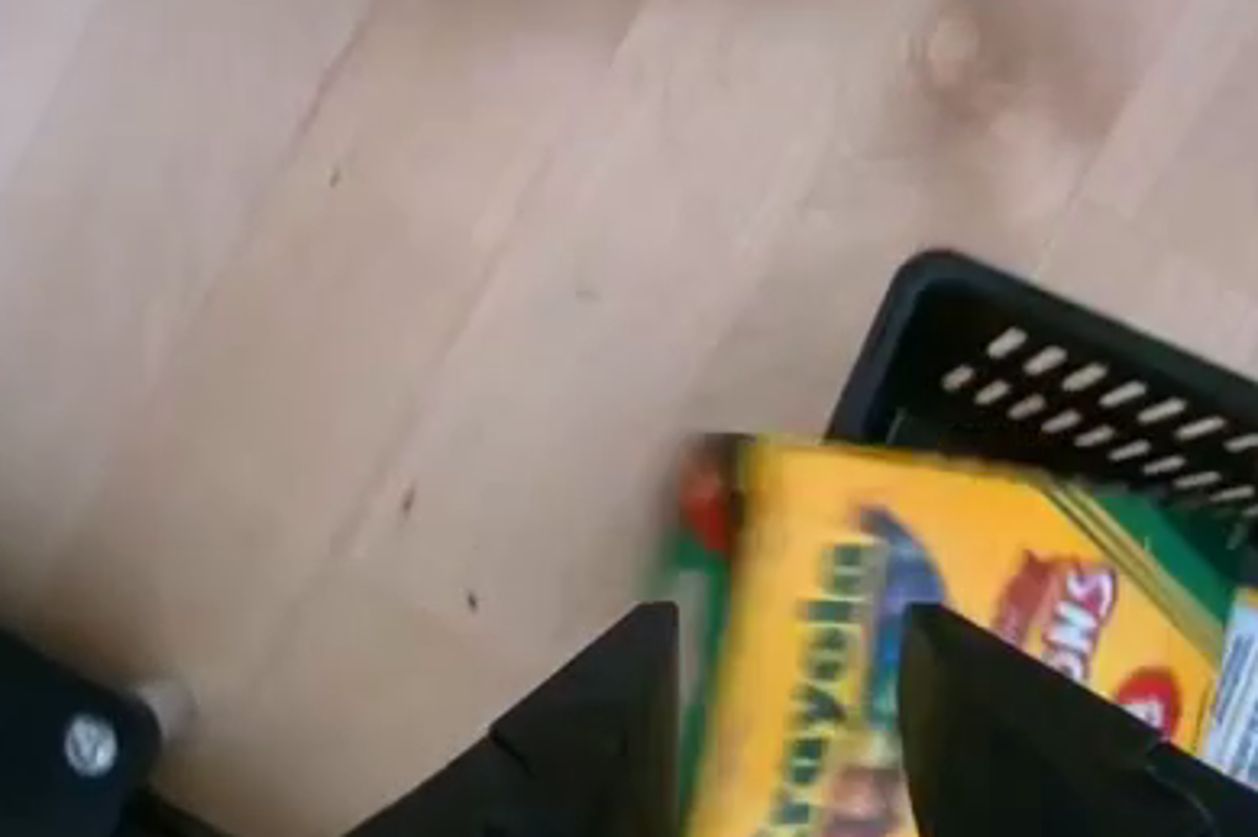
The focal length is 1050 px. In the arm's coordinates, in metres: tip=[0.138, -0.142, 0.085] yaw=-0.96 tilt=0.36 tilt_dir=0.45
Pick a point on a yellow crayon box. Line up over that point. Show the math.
Yellow crayon box: at (800, 638)
Spot straight below the gripper: (738, 598)
Offset right in the picture ≈ 0.010 m
Offset up in the picture ≈ -0.006 m
Picture right, in the arm's axes = (cos(yaw), sin(yaw)) = (cos(-0.96), sin(-0.96)) = (0.574, -0.819)
Picture up, in the arm's axes = (-sin(yaw), cos(yaw)) = (0.819, 0.574)
Move = offset right × picture right + offset up × picture up = 0.010 × (0.574, -0.819) + (-0.006) × (0.819, 0.574) = (0.001, -0.012) m
Target = tip + move = (0.138, -0.142) + (0.001, -0.012) = (0.139, -0.154) m
Distance to move = √(0.001² + (-0.012)²) = 0.012 m
Lined up before the move (within 0.02 m)? 0.012 < 0.02, so yes
